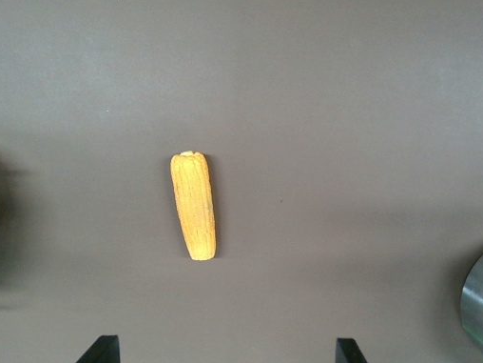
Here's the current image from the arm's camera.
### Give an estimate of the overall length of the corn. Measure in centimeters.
Estimated 15.3 centimeters.

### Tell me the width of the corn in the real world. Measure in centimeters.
I'd estimate 5.0 centimeters.

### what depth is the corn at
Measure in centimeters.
About 49.8 centimeters from the camera.

